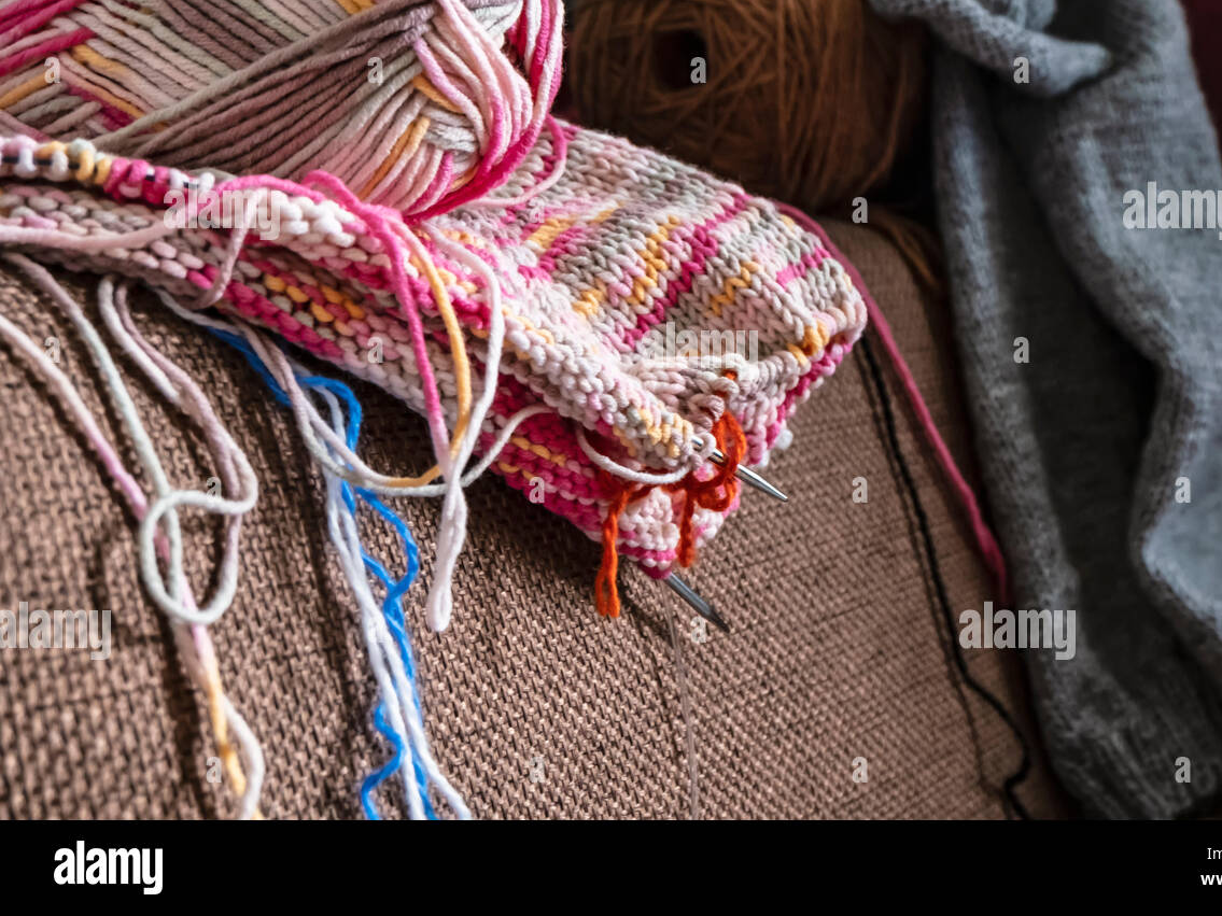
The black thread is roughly 0.3 cm across.
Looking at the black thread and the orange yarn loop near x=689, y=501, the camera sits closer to the orange yarn loop.
